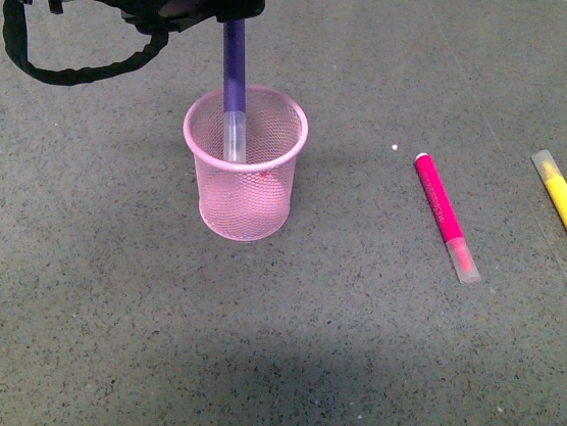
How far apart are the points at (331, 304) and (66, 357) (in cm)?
19.7
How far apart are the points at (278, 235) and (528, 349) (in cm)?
19.8
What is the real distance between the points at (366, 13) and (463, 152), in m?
0.289
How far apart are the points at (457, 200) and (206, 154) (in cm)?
24.6
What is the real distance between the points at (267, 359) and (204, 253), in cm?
9.6
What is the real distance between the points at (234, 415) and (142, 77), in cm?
38.0
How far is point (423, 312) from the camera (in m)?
0.304
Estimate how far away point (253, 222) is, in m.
0.325
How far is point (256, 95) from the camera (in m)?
0.319
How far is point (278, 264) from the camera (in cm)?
32.8
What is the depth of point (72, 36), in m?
0.551
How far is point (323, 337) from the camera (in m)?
0.291
